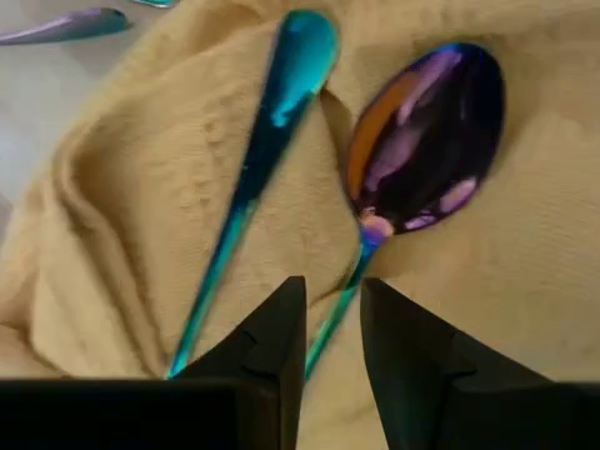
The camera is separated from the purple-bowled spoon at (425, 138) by 0.122 metres.
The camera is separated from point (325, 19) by 0.127 metres.
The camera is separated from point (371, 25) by 0.122 metres.
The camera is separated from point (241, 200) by 0.146 metres.
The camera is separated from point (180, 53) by 0.141 metres.
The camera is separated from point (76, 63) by 0.183 metres.
